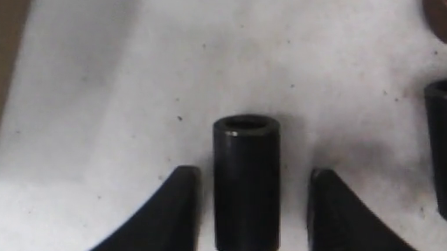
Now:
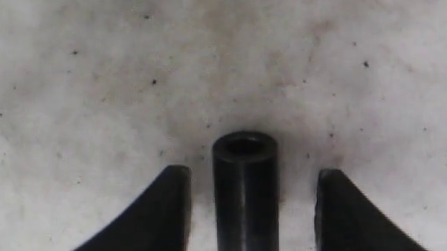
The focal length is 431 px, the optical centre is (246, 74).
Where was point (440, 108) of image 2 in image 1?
out of view
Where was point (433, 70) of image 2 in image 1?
out of view
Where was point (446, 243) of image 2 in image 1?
out of view
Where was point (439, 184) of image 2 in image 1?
out of view
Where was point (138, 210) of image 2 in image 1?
on the gripper
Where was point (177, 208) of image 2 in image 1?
on the gripper
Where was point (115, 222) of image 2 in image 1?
on the gripper
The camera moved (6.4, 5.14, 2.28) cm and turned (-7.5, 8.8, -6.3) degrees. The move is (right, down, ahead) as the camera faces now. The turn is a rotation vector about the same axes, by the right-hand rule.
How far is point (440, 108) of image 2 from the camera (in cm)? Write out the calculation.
Match in image 1: out of view, so can't triangulate
Depth by eye ≈ 12.4 cm
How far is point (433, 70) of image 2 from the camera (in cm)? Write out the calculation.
Match in image 1: out of view, so can't triangulate
Depth by eye ≈ 12.1 cm
